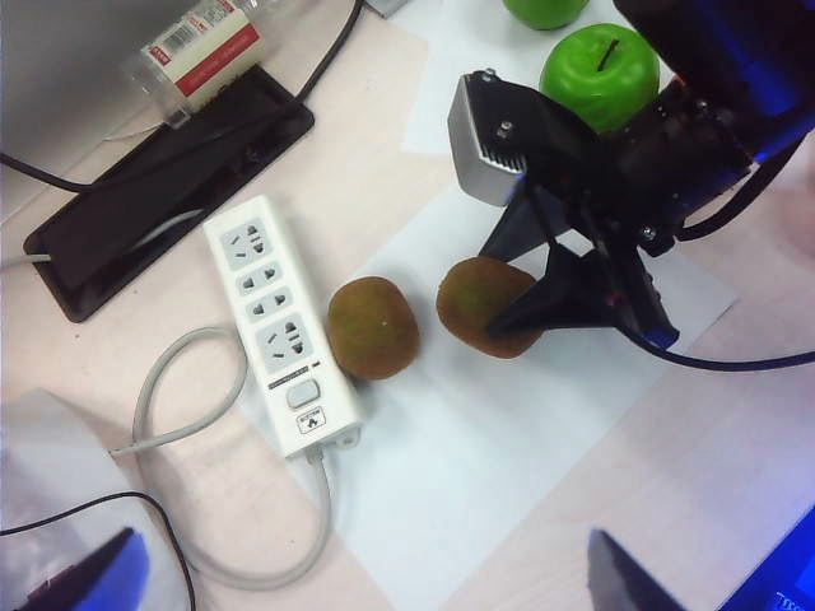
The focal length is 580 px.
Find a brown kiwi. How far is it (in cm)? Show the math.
Pixel: (481, 285)
Endpoints: (473, 346), (510, 266)
Size in pixels = √((510 - 473)² + (346 - 266)²) = 88 px
Actual size ≈ 5.3 cm
Distance = focal length × actual size / size in pixels = 580 × 5.3 / 88 = 34.9 cm
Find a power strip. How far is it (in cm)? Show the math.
Pixel: (310, 397)
Endpoints: (244, 342), (318, 316)
Size in pixels = √((318 - 244)² + (342 - 316)²) = 78 px
Actual size ≈ 5.5 cm
Distance = focal length × actual size / size in pixels = 580 × 5.5 / 78 = 40.9 cm
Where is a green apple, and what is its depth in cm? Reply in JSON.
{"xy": [601, 70], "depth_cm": 38.5}
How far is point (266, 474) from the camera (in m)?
0.40
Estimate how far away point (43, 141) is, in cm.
51.3
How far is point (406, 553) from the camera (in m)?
0.37
